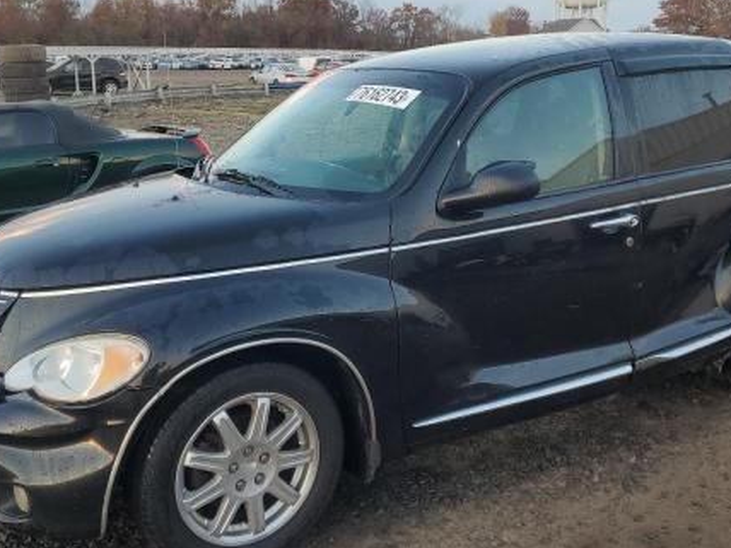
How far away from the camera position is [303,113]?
436cm

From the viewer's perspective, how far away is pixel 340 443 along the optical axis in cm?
341

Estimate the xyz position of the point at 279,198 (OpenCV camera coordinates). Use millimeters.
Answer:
(-342, -298, 3607)

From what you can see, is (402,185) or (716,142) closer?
(402,185)

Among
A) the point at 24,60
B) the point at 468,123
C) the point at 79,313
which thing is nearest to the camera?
the point at 79,313

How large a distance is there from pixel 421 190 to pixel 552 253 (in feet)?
2.19

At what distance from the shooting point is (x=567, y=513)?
372 cm

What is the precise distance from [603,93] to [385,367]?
166 centimetres

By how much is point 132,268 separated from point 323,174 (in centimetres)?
101

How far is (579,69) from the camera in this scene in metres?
4.04

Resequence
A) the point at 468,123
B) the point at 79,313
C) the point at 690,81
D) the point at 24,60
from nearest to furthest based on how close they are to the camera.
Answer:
the point at 79,313, the point at 468,123, the point at 690,81, the point at 24,60

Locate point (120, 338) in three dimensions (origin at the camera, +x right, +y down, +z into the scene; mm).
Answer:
(-800, 211, 2978)

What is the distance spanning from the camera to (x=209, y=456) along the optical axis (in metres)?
3.15

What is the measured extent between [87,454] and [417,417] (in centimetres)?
125

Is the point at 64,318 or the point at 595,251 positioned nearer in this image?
the point at 64,318

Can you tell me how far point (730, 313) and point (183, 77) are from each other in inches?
2071

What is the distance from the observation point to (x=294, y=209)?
3.44 metres

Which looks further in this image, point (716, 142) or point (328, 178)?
point (716, 142)

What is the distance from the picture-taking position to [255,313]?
3117 millimetres

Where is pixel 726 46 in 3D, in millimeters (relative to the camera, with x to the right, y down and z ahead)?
(1858, -1169, 4676)

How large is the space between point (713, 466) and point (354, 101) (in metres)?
2.30

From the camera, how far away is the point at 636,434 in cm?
444

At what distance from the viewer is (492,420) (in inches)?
146
